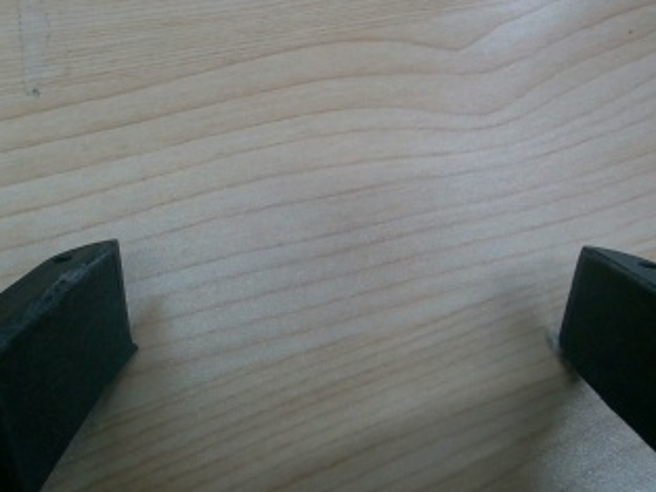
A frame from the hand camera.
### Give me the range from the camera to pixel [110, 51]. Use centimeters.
around 12.6 cm

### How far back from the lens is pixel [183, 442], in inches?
around 3.4 in

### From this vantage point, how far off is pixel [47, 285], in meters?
around 0.065 m

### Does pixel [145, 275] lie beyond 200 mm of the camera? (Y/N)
N

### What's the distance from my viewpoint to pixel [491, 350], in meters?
around 0.099 m

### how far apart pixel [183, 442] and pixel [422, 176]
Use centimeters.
around 8.1 cm

